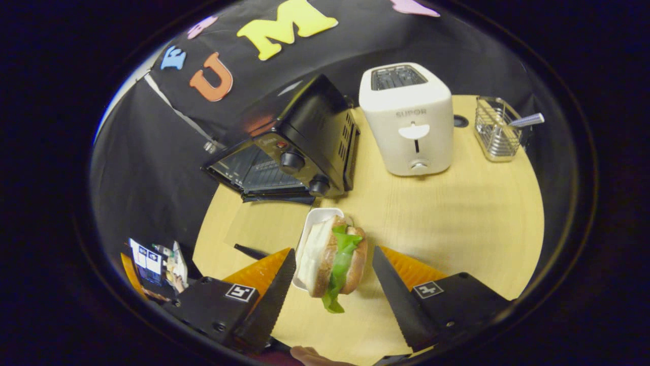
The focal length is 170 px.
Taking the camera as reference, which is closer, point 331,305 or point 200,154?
point 331,305

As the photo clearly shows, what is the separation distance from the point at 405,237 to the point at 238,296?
239mm

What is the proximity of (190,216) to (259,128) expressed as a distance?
1284 millimetres

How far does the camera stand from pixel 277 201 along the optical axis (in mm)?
405

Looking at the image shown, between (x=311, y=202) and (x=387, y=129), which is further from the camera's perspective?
(x=311, y=202)

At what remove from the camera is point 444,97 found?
0.423 ft

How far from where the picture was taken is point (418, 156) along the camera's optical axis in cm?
22.4

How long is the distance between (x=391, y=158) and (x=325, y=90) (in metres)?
0.188

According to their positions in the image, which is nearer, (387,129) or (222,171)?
(387,129)

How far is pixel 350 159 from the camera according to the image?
321mm

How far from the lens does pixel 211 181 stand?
3.153 ft

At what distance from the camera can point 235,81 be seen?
1.648 ft

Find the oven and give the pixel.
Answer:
(299, 142)

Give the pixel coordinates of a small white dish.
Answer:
[319,219]

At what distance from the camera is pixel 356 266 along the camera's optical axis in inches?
5.29

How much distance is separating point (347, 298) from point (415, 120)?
303 millimetres

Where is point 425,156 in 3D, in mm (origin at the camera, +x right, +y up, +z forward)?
(156, 54, 220)

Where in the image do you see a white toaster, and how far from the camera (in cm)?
(409, 119), 17.1 cm

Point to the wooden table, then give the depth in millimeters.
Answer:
[457,213], 204 millimeters

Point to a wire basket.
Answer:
(500, 129)

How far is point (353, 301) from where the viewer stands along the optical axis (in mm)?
187

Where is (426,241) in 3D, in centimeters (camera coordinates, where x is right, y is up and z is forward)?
(15.4, -9.5, 20.4)
